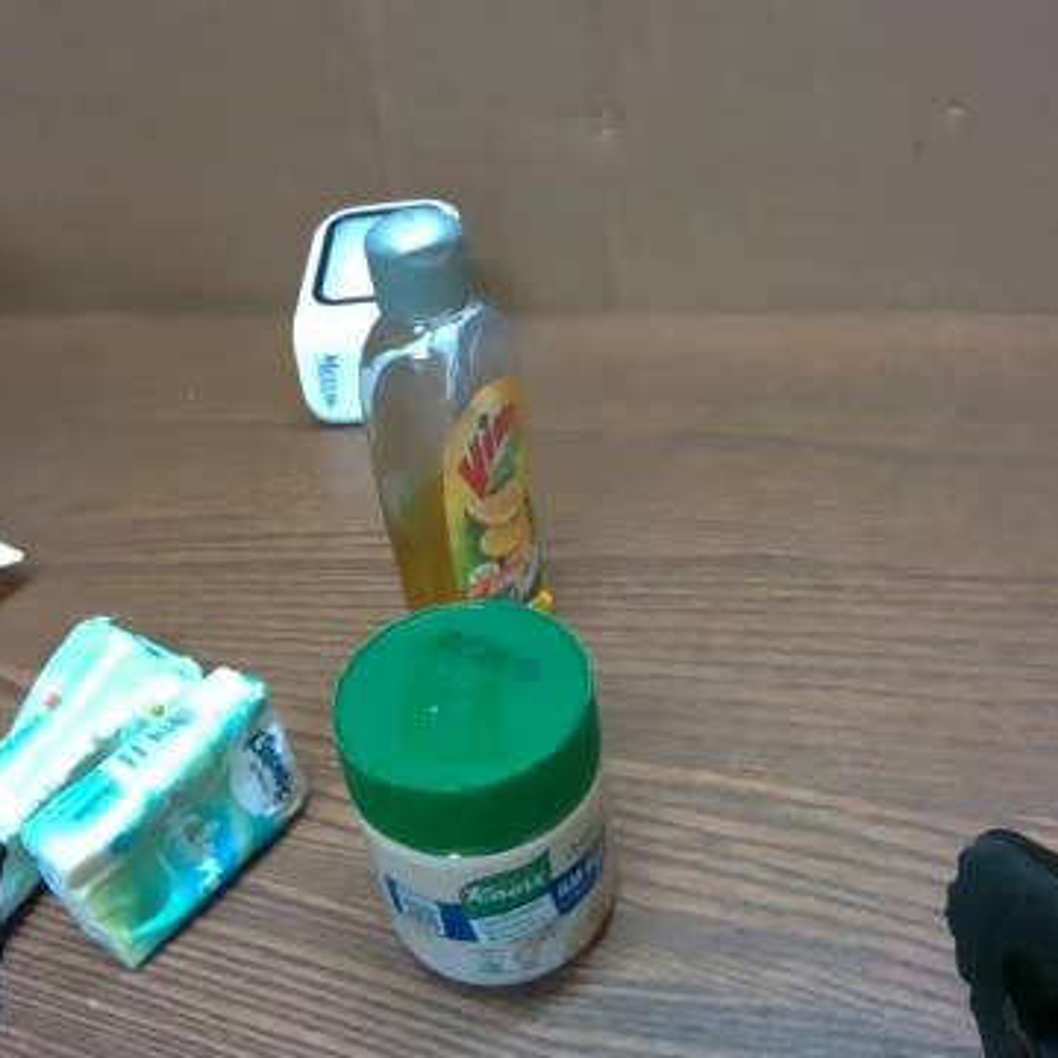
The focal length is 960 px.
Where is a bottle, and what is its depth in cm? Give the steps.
Pixel: (454, 427)
Endpoints: (370, 426), (521, 405)
Apparent span = √((521 − 370)² + (426 − 405)²) = 152 px
Actual span ≈ 5.0 cm
Depth = focal length × actual span / apparent span = 960 × 5.0 / 152 = 31.6 cm
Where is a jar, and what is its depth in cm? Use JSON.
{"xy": [468, 792], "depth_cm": 20.9}
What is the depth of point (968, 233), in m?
0.54
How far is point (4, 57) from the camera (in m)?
0.69
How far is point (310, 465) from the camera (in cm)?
51.4
